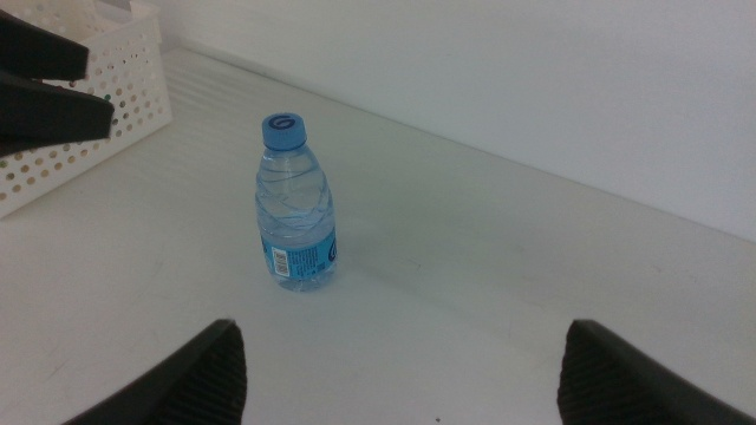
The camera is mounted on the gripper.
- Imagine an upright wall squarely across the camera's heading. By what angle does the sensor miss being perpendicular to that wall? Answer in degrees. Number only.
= 47
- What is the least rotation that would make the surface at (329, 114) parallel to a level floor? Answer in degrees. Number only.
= 0
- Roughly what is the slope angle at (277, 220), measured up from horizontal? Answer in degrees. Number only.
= 81
